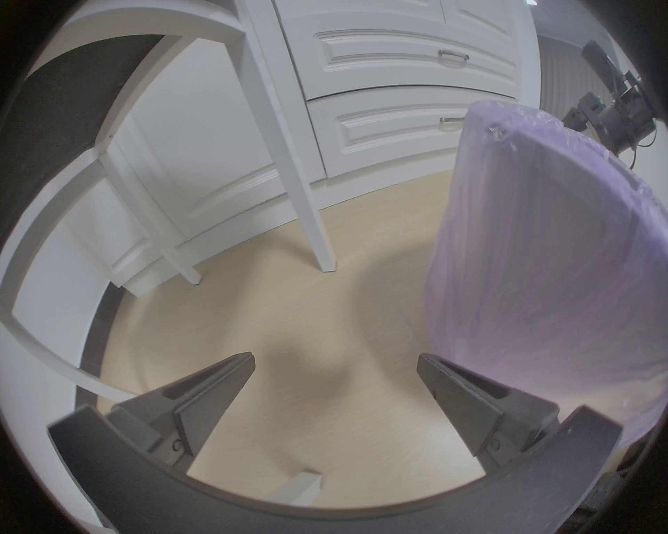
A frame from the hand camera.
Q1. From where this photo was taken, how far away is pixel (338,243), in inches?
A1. 15.0 in

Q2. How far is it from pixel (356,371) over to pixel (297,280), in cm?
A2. 19.3 cm

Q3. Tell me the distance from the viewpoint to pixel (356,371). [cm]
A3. 21.5 cm

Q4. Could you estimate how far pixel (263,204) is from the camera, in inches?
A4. 16.6 in

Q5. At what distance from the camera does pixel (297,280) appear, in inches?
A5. 13.3 in

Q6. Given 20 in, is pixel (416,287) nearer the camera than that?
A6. yep

